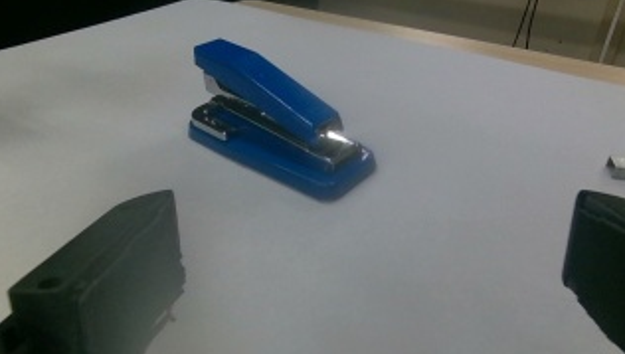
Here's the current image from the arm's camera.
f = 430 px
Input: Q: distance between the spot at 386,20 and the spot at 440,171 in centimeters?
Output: 144.7 cm
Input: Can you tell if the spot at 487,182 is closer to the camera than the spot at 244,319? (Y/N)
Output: N
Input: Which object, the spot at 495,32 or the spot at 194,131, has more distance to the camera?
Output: the spot at 495,32
